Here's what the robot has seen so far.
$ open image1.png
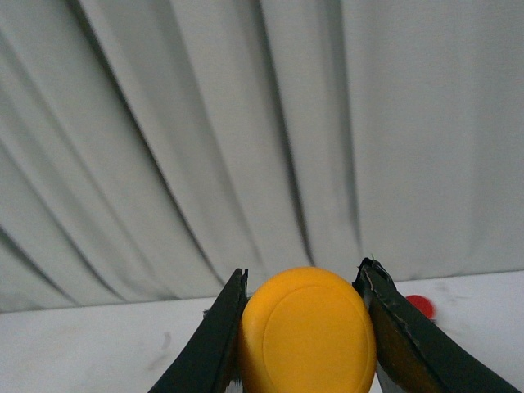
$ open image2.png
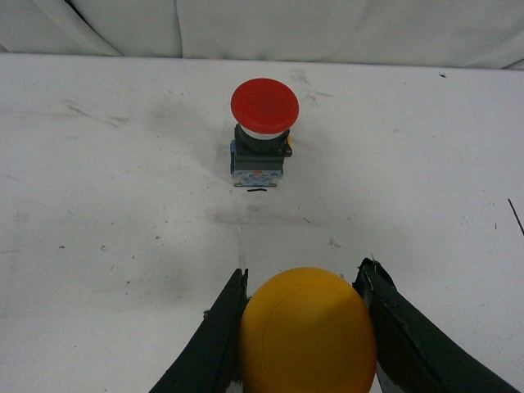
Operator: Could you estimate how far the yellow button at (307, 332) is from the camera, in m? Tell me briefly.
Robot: Roughly 0.076 metres.
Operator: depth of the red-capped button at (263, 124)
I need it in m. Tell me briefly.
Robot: Roughly 0.177 metres.
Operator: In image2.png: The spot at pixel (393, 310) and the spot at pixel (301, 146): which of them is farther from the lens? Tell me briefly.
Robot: The spot at pixel (301, 146).
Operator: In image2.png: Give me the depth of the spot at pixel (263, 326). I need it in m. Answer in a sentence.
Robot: The spot at pixel (263, 326) sits about 0.076 metres away.
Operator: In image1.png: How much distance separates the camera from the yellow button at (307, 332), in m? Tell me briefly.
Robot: Roughly 0.076 metres.
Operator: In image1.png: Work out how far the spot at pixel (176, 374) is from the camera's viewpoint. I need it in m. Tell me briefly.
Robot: Close to 0.061 metres.
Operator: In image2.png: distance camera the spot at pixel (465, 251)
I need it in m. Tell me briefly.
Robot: Roughly 0.239 metres.
